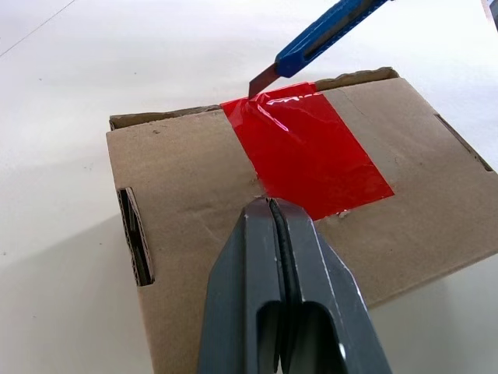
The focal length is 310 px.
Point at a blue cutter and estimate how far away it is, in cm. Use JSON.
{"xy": [339, 19], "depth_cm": 11.5}
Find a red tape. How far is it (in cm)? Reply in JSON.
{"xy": [310, 163], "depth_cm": 12.3}
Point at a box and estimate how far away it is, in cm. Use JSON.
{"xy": [185, 179], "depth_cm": 11.2}
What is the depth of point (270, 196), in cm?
11.2
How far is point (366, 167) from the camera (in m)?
0.124
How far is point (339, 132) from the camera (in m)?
0.134
